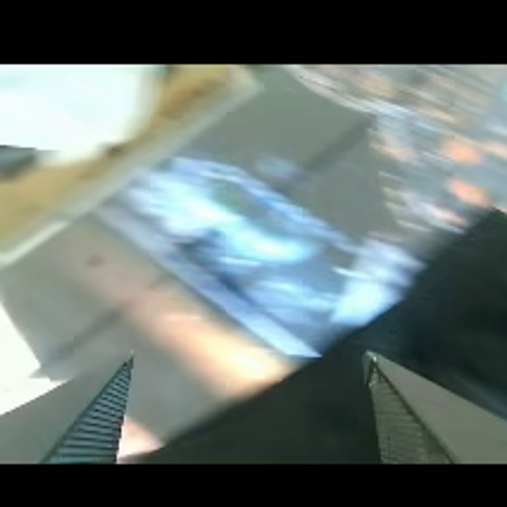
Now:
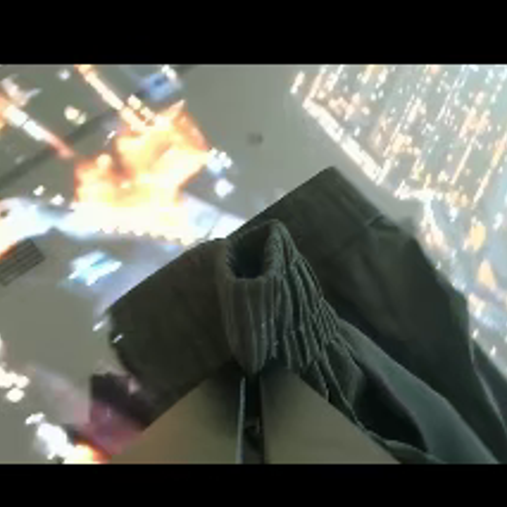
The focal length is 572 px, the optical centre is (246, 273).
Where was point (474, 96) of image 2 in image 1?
out of view
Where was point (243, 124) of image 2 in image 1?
[422, 142]
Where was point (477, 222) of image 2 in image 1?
out of view
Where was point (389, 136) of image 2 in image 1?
out of view
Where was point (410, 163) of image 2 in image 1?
out of view
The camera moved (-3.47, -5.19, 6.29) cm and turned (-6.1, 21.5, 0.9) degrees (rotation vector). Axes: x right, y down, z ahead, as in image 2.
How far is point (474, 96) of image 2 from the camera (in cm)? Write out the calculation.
Same point in image 1: out of view, so can't triangulate
Estimated depth ≈ 44.9 cm
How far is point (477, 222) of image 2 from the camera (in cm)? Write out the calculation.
Same point in image 1: out of view, so can't triangulate
Estimated depth ≈ 42.1 cm
